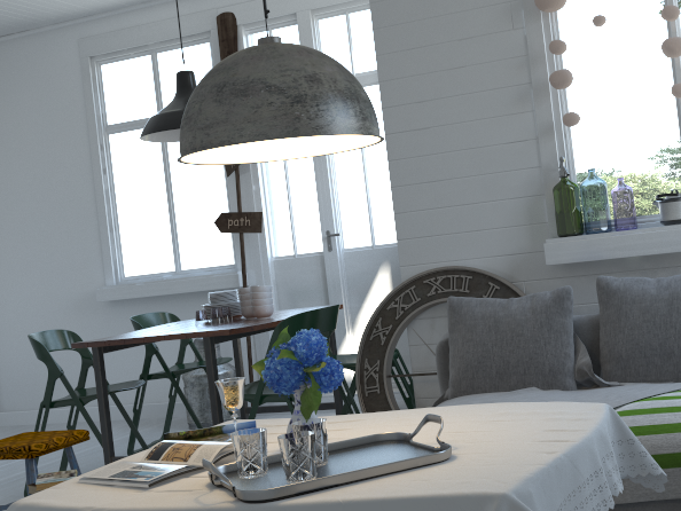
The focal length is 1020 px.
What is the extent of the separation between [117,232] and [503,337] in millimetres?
5440

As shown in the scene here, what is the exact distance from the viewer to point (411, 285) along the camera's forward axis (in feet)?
18.3

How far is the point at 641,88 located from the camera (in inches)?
202

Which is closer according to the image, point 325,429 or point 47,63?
point 325,429

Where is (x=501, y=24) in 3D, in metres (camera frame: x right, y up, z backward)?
(0.86, 1.23, -5.34)

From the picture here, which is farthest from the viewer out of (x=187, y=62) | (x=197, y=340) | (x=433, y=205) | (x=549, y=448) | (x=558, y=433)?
(x=187, y=62)

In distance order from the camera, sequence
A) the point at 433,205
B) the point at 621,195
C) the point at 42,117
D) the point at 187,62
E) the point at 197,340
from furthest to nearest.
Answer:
the point at 621,195 > the point at 42,117 > the point at 187,62 > the point at 197,340 > the point at 433,205

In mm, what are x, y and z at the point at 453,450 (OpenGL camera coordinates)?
(302, -522, -2709)

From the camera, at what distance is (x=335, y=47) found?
27.5ft

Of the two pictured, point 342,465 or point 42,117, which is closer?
point 342,465

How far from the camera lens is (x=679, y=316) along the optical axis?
4503mm

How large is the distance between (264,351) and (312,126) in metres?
6.17

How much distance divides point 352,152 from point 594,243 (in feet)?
11.9

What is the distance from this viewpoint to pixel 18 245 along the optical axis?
9.81m

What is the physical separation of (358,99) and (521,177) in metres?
2.68

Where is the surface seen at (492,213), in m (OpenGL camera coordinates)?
(0.82, 0.22, -5.41)

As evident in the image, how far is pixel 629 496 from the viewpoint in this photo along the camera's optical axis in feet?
12.2

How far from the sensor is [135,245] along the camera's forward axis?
9.33 meters

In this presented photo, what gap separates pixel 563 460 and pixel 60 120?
7.88 meters

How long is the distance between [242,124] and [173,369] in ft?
16.9

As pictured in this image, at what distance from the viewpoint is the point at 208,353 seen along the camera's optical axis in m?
5.74

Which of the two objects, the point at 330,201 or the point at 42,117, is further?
the point at 42,117

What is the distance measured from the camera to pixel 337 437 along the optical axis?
3140mm
